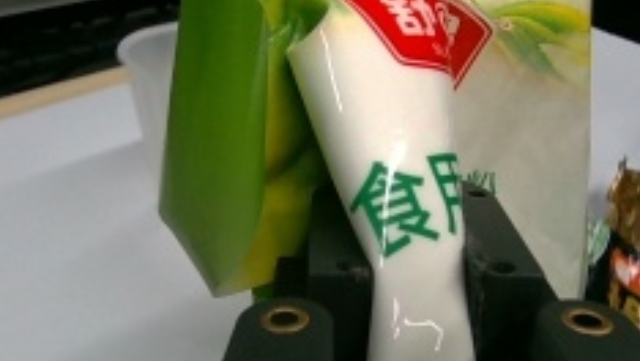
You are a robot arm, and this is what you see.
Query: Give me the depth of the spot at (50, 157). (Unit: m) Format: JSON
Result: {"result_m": 0.357}
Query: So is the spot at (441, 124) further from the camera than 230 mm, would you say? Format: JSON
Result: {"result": false}
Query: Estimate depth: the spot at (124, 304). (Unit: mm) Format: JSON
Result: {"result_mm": 273}
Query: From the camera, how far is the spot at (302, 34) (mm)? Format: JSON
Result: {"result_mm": 106}
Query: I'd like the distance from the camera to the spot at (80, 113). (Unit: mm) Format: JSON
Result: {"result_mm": 397}
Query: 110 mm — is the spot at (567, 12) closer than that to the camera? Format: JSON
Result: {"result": false}
